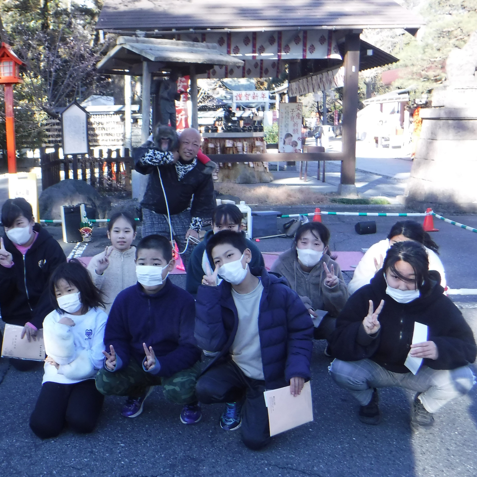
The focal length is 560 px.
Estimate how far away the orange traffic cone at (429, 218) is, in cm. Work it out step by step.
Endpoints: (427, 207), (435, 231)
Real span ≈ 37.2 cm
Apparent span = √((435 - 427)² + (231 - 207)²) = 25 px
Distance from the camera = focal length × real span / apparent span = 560 × 37.2 / 25 = 833.3 cm
